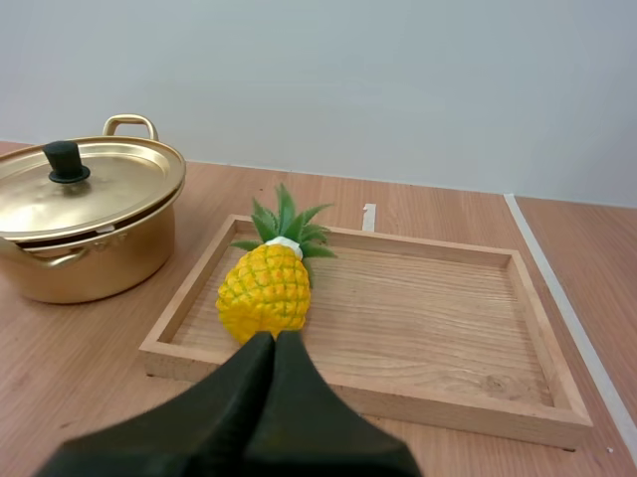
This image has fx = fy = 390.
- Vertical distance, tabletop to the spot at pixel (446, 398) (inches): 0.9
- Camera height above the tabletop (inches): 8.5
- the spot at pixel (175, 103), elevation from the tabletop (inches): 2.9
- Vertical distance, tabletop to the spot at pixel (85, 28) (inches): 5.8
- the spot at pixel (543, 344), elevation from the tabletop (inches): 0.7
